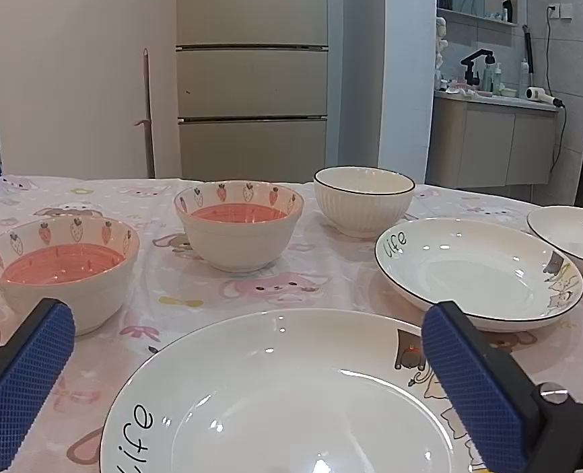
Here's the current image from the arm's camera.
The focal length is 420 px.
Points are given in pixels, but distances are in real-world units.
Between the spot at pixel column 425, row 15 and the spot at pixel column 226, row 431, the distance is 1.63 metres.
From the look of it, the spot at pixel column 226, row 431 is 0.21 metres from the camera.
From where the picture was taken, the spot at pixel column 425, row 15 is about 1.40 metres away.
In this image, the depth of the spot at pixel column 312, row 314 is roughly 0.27 metres.
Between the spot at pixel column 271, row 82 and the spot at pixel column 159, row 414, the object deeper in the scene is the spot at pixel column 271, row 82.
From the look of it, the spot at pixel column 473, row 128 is 1.63 metres from the camera.
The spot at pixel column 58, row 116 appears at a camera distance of 1.60 metres.
